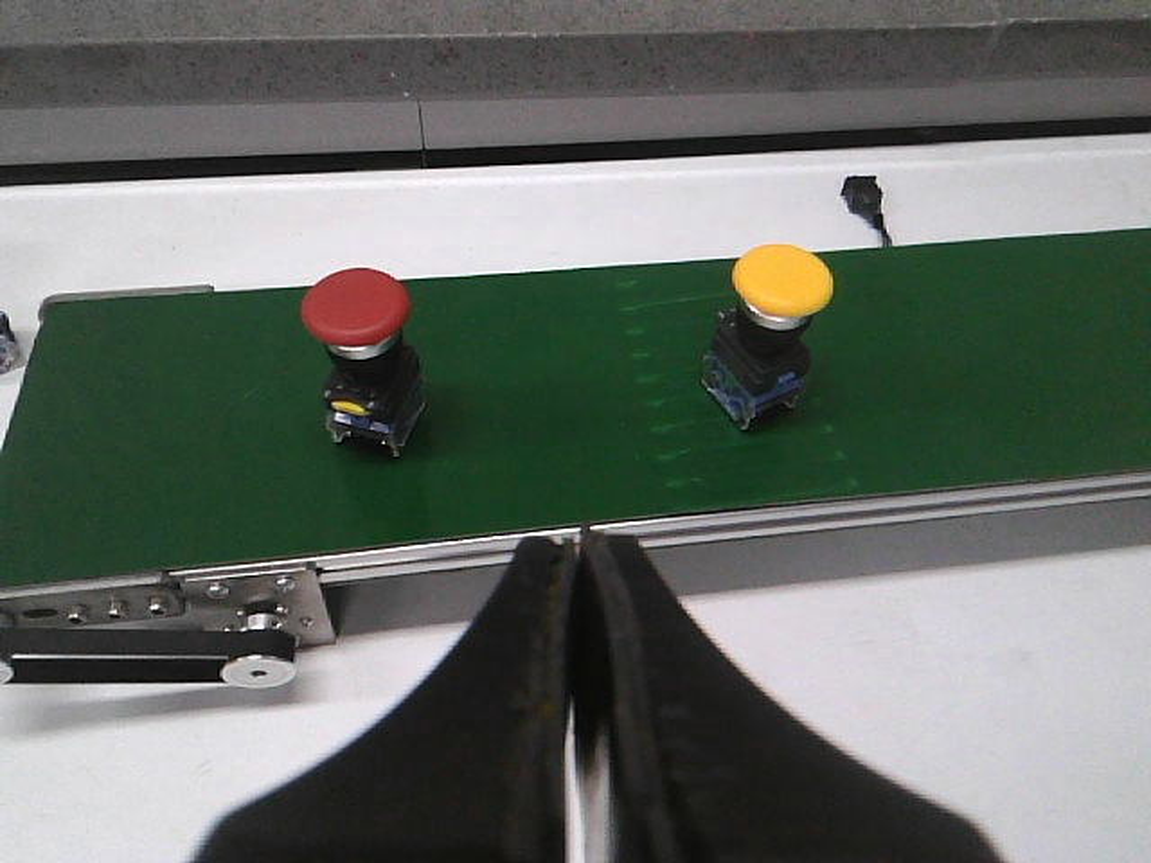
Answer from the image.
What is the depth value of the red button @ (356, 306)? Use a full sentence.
The camera is separated from the red button @ (356, 306) by 317 mm.
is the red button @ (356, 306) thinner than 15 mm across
No
